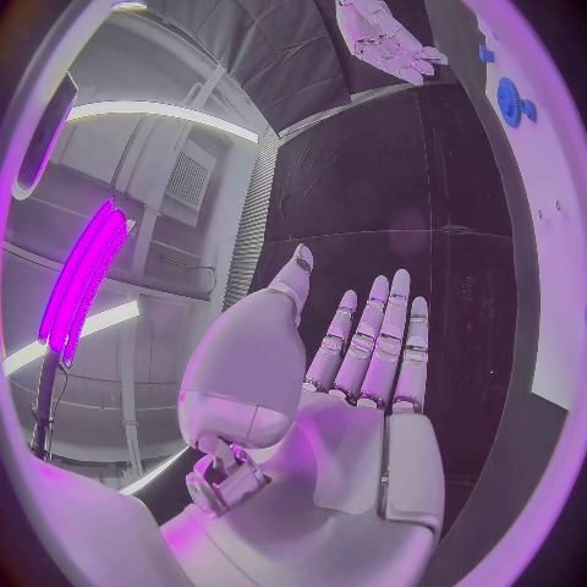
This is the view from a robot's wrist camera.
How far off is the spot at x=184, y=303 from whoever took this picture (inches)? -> That's 65 inches.
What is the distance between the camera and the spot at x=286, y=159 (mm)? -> 1126 millimeters.
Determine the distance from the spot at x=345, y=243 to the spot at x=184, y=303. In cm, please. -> Looks like 178 centimeters.
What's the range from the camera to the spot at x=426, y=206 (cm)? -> About 52 centimeters from the camera.
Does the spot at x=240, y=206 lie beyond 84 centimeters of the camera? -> yes
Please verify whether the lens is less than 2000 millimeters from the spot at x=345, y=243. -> yes
